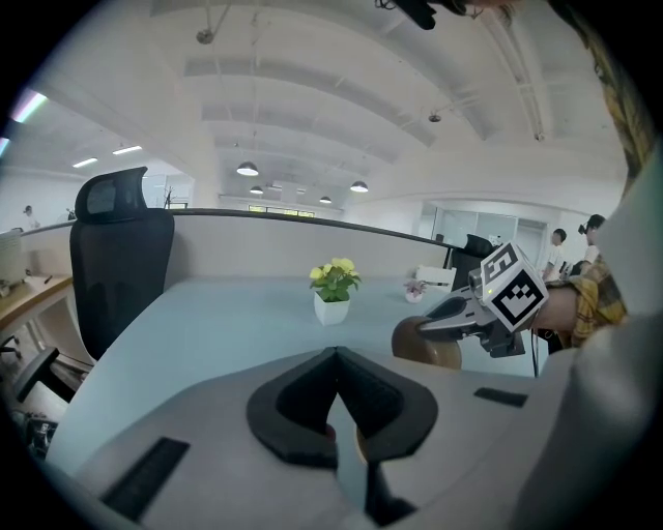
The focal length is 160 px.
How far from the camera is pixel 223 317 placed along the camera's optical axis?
0.312m

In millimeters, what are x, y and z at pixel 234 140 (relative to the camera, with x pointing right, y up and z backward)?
(-2672, 3408, -3042)

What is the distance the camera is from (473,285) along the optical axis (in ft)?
0.610

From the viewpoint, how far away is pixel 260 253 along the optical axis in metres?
0.576

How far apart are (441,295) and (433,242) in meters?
0.495

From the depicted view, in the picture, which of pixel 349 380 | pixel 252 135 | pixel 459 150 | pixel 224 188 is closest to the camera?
pixel 349 380

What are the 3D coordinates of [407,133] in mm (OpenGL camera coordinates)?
(1669, 3123, -2751)

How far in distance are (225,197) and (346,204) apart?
432.7 centimetres

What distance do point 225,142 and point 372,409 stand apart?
18.029ft

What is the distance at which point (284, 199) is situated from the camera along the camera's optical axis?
5.031m

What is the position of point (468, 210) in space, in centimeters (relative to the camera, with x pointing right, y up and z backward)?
(377.3, 162.7, -348.8)

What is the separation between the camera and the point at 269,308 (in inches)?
15.32

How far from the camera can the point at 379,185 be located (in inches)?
174.82

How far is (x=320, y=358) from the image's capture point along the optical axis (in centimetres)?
8.8

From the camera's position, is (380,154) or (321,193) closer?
(380,154)

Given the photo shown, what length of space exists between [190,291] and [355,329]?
0.504m

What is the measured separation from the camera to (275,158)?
3.964 meters

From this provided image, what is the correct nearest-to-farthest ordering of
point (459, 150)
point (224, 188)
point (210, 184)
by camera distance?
point (459, 150) < point (210, 184) < point (224, 188)

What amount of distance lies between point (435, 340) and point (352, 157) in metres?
4.951

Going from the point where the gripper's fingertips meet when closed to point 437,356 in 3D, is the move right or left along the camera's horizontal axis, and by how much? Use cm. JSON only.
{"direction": "right", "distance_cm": 13.4}

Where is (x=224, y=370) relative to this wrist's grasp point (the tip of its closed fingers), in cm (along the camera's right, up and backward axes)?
(-18.1, -10.7, -7.9)

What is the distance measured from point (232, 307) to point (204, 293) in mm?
135

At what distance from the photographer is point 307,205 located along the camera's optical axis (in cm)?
527.2

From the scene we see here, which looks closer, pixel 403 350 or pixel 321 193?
pixel 403 350

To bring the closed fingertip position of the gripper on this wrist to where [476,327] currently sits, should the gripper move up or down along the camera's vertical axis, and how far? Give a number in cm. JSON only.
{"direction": "down", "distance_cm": 2.8}

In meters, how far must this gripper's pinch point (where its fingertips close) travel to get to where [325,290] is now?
0.232
